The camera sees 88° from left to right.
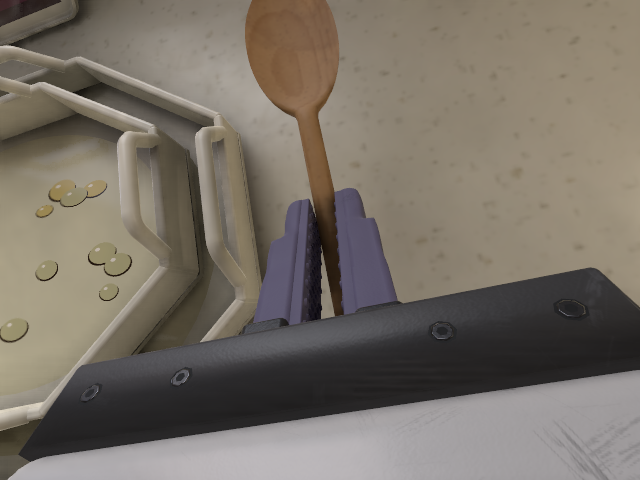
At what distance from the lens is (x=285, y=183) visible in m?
0.277

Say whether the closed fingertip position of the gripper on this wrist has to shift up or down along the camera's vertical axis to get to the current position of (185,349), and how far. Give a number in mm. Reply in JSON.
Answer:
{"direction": "down", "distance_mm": 36}

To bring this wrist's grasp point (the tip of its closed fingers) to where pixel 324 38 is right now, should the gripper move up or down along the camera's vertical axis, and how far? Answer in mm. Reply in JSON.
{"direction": "up", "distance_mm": 93}

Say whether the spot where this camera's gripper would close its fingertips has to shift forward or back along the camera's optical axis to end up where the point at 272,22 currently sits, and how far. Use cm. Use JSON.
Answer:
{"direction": "forward", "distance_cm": 2.8}

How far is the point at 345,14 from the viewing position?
0.975 feet

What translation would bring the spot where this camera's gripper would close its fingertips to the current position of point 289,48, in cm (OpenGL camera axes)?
(-2.0, 9.0, -2.5)

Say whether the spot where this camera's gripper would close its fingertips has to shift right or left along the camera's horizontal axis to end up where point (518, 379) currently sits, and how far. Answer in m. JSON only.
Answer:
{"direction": "right", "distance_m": 0.025}

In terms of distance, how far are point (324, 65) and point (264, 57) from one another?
3.3 centimetres

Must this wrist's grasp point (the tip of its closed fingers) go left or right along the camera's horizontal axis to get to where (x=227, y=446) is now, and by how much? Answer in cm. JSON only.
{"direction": "left", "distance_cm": 1.8}

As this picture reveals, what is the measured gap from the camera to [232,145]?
0.269 meters

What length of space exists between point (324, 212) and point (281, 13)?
0.119 meters

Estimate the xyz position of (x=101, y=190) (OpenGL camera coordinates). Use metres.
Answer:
(-0.199, 0.045, -0.300)

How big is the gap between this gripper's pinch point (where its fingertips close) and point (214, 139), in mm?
132

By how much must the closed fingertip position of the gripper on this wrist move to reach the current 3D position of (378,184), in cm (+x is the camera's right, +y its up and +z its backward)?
(4.3, 3.1, -10.8)

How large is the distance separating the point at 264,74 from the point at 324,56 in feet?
0.106

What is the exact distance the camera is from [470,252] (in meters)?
0.236

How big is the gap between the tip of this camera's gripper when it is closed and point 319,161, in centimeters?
2.4

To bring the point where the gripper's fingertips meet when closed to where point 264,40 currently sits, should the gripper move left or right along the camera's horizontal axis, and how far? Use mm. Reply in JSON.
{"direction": "left", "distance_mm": 33}

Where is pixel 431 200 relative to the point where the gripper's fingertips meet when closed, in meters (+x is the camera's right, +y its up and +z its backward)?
(0.081, 0.017, -0.097)

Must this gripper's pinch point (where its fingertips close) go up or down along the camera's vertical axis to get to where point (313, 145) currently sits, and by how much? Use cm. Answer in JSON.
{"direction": "up", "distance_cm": 3.2}
